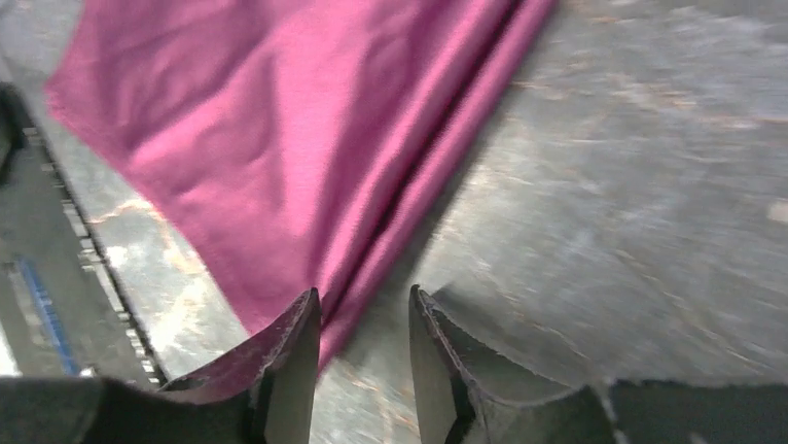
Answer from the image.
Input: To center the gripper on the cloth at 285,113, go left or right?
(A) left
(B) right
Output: (A) left
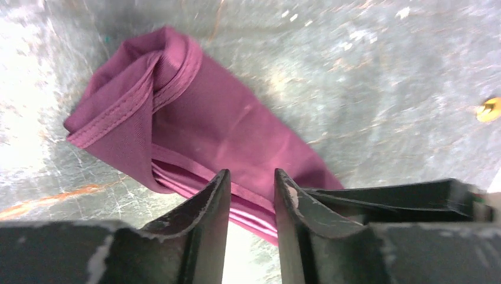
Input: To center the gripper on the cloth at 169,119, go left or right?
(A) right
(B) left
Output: (B) left
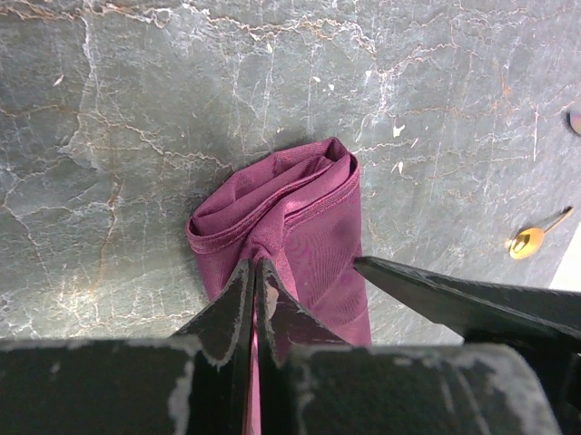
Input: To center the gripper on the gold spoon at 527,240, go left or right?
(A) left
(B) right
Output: (B) right
